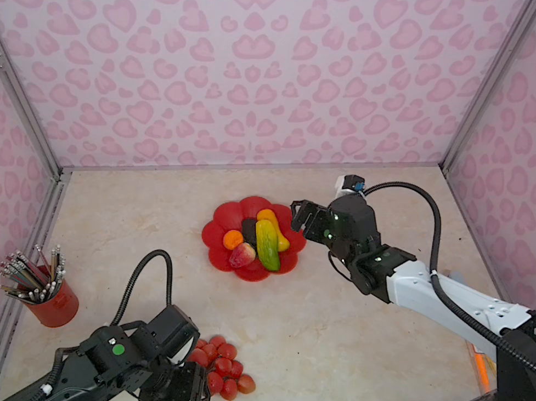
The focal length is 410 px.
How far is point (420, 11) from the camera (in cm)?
92.1
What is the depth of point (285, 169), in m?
1.226
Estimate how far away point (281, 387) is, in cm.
83.5
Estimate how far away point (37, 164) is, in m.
1.190
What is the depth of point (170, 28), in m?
0.951
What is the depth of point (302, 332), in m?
0.909
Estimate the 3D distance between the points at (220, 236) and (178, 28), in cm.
50.7
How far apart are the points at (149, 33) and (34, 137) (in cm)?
46.3
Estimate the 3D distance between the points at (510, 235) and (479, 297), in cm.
61.9
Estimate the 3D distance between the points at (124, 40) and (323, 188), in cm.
66.2
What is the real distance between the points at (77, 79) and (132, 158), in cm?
28.8
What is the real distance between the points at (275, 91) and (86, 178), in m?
0.605
